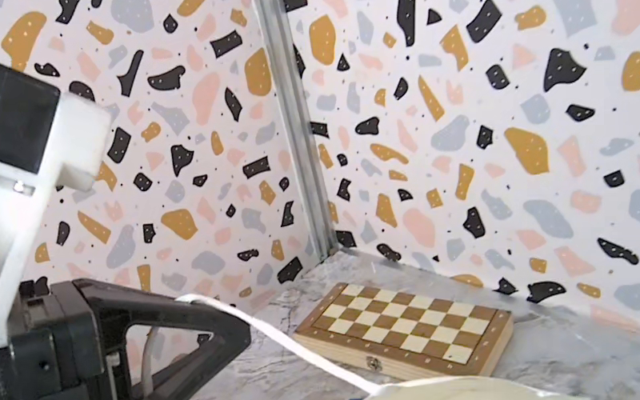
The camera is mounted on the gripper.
distance from camera to the spot at pixel (6, 202): 6.8 inches
the spot at pixel (0, 354) depth from viewpoint: 6.4 inches
lens-to-spot at pixel (404, 188) distance: 32.6 inches
depth reading for the spot at pixel (125, 50): 28.4 inches
closest to lens, the spot at pixel (632, 217) or the spot at pixel (381, 145): the spot at pixel (632, 217)
estimated 3D distance, the spot at pixel (381, 145) to the spot at pixel (404, 188): 2.7 inches
camera depth of the spot at pixel (132, 45): 28.6 inches
Euclidean distance the spot at pixel (0, 354) to the spot at pixel (132, 45): 24.9 inches
